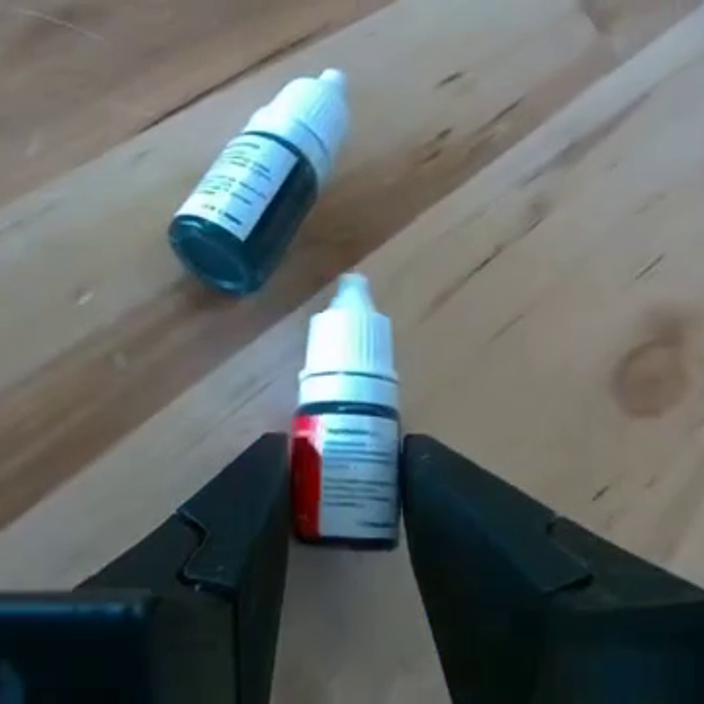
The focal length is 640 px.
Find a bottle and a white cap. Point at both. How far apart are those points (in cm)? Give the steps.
Bottle: pixel (237, 221), depth ≈ 10.4 cm
White cap: pixel (302, 116), depth ≈ 11.5 cm
Gap across the image ≈ 2.4 cm
Depth gap = 11.5 - 10.4 = 1.1 cm
Total distance = √(gap across the image² + depth gap²) = √(2.4² + 1.1²) = 2.6 cm
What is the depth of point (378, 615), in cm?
11.8
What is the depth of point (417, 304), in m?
0.14
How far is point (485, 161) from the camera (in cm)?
15.1
